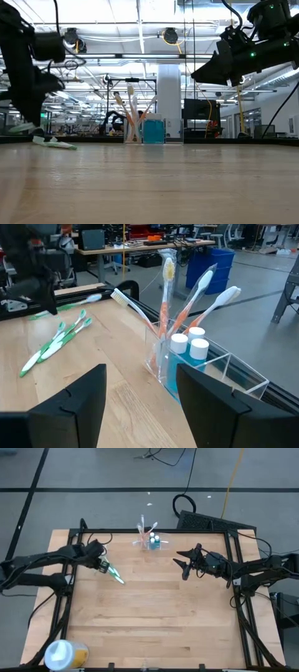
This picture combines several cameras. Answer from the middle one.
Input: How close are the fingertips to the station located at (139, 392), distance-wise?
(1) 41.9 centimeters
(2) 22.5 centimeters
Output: 2
